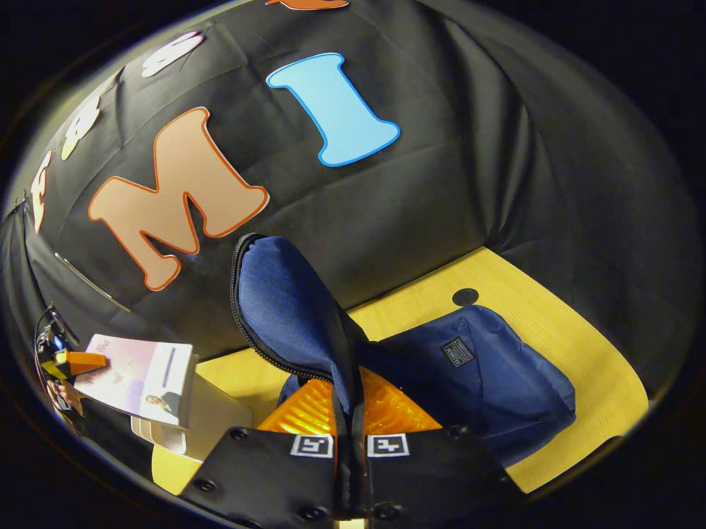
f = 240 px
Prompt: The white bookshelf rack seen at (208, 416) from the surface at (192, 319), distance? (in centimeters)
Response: Approximately 29.9 cm.

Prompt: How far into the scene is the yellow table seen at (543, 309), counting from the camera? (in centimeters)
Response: Approximately 28.2 cm.

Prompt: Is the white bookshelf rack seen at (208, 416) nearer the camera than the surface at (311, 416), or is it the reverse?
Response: The surface at (311, 416).

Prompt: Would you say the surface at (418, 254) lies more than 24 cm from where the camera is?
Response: Yep.

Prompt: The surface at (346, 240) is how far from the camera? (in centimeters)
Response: Approximately 44.8 cm.

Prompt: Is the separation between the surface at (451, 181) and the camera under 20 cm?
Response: Nope.

